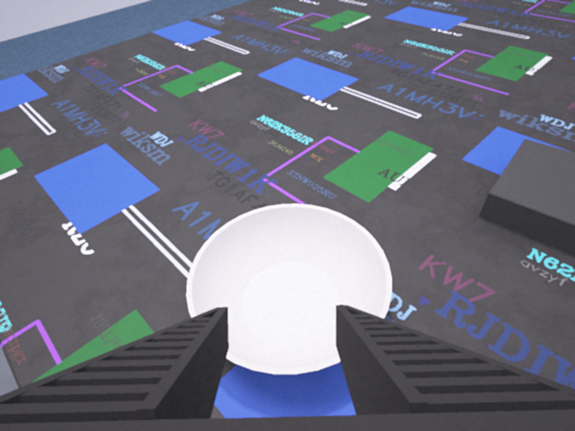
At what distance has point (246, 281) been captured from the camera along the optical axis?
0.858ft

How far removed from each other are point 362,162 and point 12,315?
310 millimetres

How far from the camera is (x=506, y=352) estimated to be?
0.220 m

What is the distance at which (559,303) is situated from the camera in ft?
0.790

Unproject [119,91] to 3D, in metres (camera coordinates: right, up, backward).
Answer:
(-0.230, 0.171, -0.507)

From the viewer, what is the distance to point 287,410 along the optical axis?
204mm

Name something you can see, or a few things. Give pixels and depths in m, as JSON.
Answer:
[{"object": "bowl", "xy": [288, 284], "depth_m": 0.259}]

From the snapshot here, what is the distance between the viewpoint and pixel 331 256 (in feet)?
0.871

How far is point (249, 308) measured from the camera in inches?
9.73

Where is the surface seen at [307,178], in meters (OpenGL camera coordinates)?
(0.019, 0.035, -0.348)

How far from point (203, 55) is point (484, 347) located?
1.806ft

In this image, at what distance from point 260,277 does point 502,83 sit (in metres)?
0.406

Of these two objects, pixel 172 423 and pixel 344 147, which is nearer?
pixel 172 423

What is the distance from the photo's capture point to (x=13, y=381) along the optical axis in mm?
701

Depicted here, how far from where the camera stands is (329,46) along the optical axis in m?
0.579

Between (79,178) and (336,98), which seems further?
(336,98)

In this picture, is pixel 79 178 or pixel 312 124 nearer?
pixel 79 178

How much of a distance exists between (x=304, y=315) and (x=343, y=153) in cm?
18.9
